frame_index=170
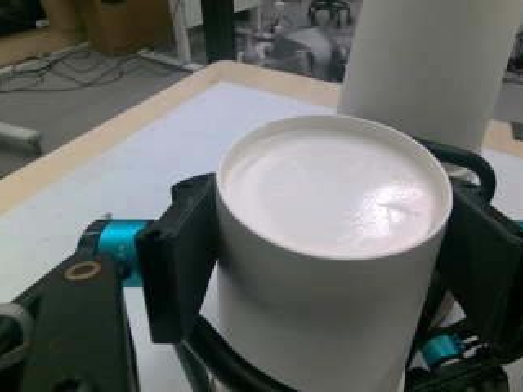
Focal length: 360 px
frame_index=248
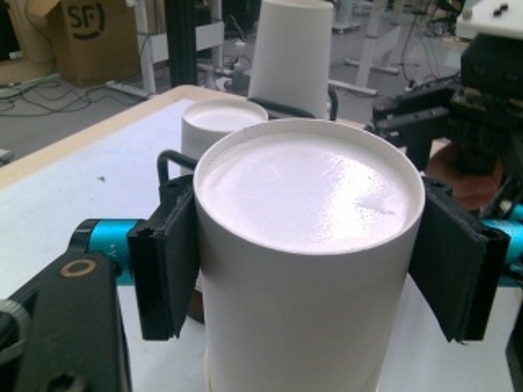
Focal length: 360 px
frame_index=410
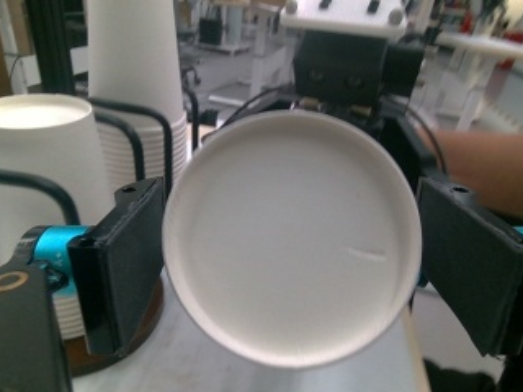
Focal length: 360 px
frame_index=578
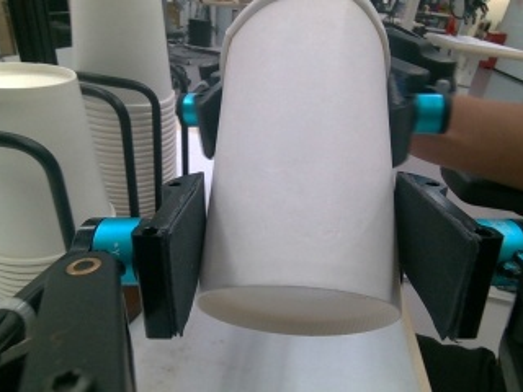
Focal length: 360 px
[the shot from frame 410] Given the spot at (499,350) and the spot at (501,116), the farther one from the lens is the spot at (501,116).
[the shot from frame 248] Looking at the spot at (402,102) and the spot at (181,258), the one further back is the spot at (402,102).
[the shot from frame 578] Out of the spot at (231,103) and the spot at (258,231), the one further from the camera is the spot at (231,103).
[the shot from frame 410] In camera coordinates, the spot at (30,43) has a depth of 194 centimetres.
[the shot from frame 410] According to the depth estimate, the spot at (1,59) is 215 centimetres from the camera.
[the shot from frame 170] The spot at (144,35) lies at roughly 232 centimetres from the camera.
